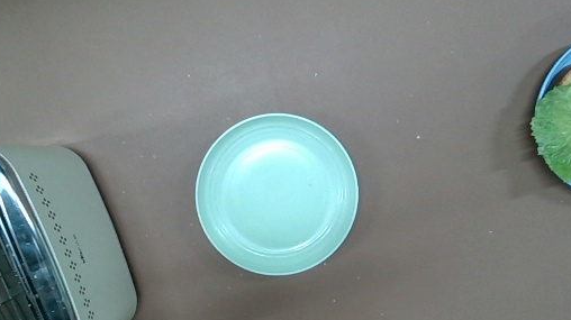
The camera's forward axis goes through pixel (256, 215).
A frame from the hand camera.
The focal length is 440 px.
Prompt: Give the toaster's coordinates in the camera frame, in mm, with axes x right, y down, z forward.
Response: -210, 0, 383

